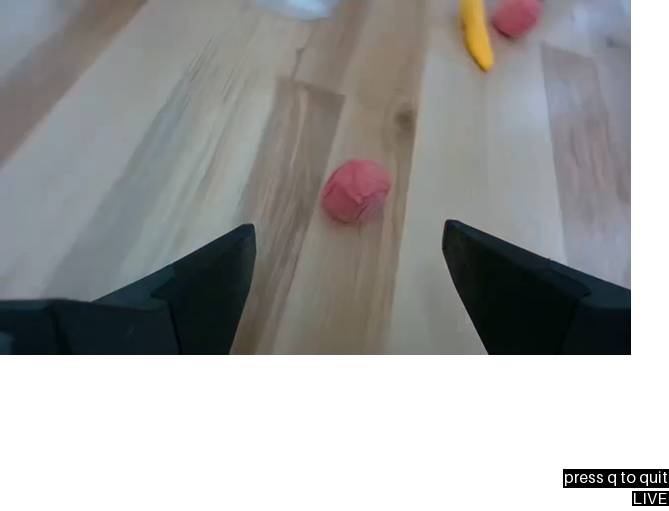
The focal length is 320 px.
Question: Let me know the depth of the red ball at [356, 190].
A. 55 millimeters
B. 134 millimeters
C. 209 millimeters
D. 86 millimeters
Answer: B.

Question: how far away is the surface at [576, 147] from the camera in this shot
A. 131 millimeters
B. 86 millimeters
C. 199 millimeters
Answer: C.

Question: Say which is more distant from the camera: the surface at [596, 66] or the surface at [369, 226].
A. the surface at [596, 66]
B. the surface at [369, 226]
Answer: A.

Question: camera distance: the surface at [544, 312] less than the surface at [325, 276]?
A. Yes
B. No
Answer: A.

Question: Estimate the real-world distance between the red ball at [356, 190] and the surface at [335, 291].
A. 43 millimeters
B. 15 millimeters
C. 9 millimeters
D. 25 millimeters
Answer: A.

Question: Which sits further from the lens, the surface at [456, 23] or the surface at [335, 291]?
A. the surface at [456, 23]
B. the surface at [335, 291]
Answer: A.

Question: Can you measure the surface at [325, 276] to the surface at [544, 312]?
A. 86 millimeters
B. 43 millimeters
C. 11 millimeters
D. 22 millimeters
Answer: A.

